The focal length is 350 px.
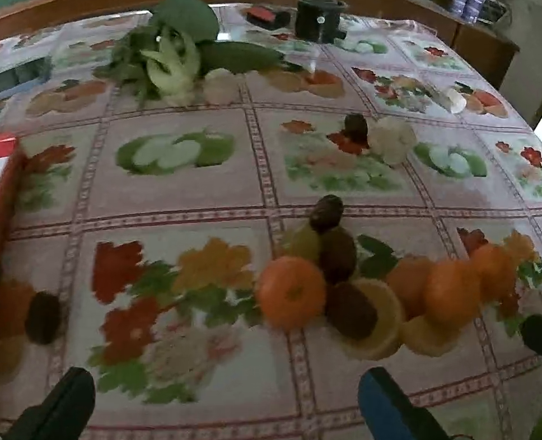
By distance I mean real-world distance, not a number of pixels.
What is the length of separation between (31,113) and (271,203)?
25.7cm

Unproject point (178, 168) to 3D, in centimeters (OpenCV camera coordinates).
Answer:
(-6.1, -3.6, 22.6)

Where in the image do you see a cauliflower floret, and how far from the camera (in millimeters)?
(393, 137), 244 millimeters

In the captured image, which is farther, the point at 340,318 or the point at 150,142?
the point at 150,142

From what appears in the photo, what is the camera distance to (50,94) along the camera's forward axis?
0.29m

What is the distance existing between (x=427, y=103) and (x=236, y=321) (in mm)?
329

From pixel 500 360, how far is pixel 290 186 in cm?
17.7

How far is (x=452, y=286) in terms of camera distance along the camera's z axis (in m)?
0.16

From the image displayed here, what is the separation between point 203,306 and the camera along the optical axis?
0.17m

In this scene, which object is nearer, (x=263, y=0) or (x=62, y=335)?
(x=62, y=335)

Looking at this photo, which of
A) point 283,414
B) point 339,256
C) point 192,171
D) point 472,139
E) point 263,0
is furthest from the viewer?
point 263,0

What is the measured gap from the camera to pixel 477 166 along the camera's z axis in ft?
0.94

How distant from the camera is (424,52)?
0.45 meters

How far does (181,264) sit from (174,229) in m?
0.02

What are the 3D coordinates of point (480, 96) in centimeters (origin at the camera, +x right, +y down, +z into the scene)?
(28.2, -17.4, 38.0)

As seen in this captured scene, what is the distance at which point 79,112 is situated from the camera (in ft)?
0.88

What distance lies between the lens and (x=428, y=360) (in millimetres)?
161

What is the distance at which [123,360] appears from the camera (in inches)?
5.52
